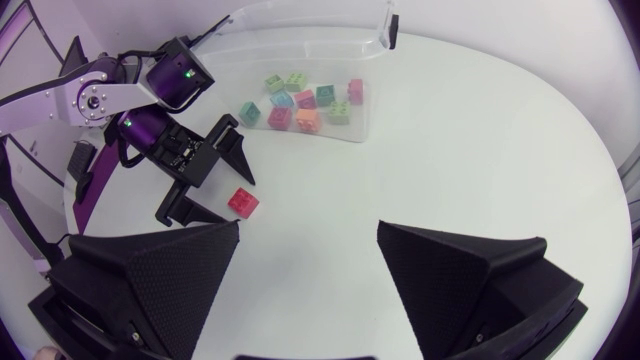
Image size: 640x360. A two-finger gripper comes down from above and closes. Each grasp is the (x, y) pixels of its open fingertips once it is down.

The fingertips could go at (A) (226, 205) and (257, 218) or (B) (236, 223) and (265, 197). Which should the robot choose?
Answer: B

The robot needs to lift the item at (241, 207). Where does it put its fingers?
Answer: [[234, 224], [265, 193]]

